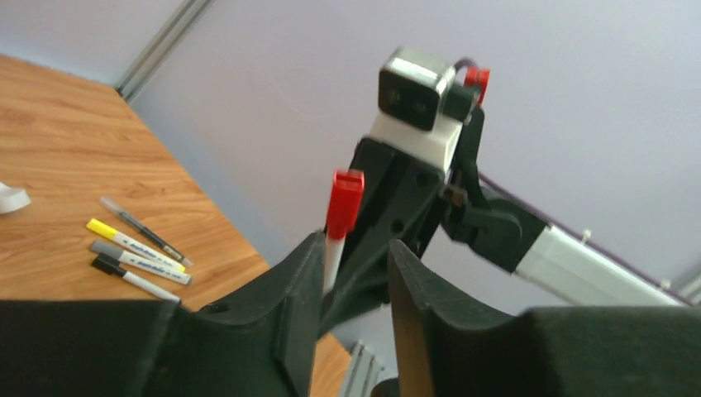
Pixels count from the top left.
Which of the two, point (x=556, y=204) or point (x=444, y=140), is further from the camera? Answer in a sentence.
Answer:
Point (x=556, y=204) is further.
Is the distance from the camera to point (x=163, y=176) greater than the distance to point (x=608, y=275)? (Y/N)
Answer:
Y
dist point (x=434, y=239) to point (x=474, y=160)? [centimeters] Round it. Answer in a sentence.
Answer:
They're about 41cm apart.
how far is point (x=320, y=196) from point (x=556, y=204) in real life
[centimeters] Round it. Tell me briefly.
Answer:
Roughly 44cm in a straight line.
Does the camera see point (x=320, y=196) from a shorter distance than point (x=474, y=160)? (Y/N)
Answer:
N
